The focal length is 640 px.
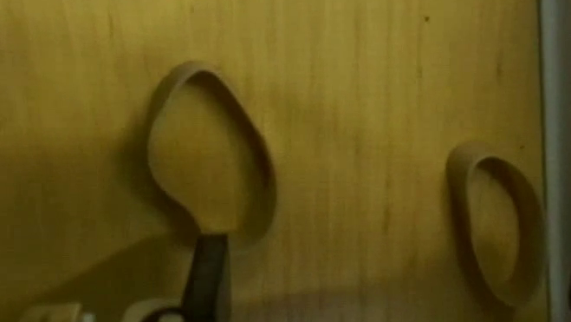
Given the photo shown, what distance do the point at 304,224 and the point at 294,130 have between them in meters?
0.029

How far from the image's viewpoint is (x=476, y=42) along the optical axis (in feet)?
0.590

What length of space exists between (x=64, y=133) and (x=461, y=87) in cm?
11.0

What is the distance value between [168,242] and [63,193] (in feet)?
0.102

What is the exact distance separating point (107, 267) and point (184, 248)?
0.073ft

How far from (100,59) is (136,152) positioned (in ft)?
0.084

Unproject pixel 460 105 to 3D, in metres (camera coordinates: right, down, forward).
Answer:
(0.051, -0.016, 0.185)

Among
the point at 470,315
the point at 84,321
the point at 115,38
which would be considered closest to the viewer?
the point at 84,321

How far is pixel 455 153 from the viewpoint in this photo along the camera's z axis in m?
0.188

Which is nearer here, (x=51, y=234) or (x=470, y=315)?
(x=51, y=234)

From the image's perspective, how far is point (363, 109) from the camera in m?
0.179

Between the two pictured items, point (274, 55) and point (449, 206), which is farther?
point (449, 206)

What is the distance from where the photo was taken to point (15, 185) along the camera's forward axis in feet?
0.541

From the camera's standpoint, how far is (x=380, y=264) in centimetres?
19.6

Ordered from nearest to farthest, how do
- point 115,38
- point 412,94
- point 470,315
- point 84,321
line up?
point 84,321
point 115,38
point 412,94
point 470,315

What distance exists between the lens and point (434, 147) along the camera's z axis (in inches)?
7.38

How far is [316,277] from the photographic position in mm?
193

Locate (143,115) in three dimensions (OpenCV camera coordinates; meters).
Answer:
(-0.037, -0.012, 0.167)

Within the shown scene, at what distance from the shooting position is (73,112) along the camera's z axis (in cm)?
16.3

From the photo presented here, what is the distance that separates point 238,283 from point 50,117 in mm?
70

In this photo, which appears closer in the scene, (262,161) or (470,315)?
(262,161)

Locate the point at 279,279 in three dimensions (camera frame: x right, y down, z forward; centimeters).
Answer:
(-0.2, 3.6, 19.0)

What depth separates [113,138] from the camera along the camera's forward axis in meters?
0.167
